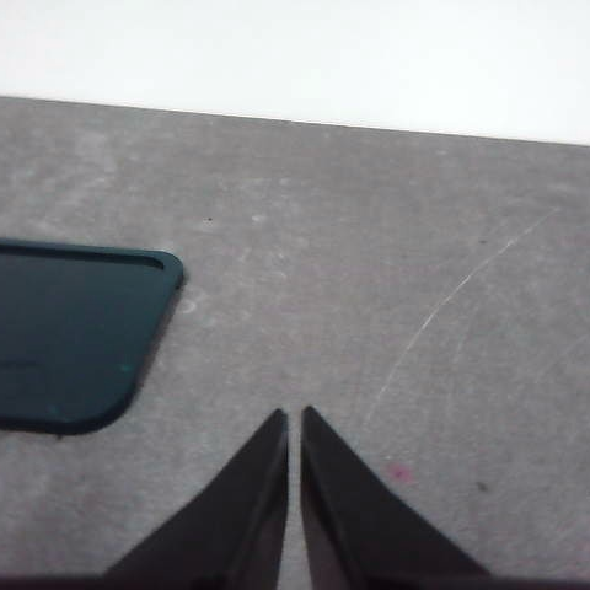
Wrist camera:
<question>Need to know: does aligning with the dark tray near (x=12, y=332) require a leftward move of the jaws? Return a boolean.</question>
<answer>True</answer>
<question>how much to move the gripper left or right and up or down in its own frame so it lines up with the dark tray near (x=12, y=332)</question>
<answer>158 mm to the left; 63 mm down.</answer>
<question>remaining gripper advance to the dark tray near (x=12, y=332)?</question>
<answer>About 182 mm.</answer>
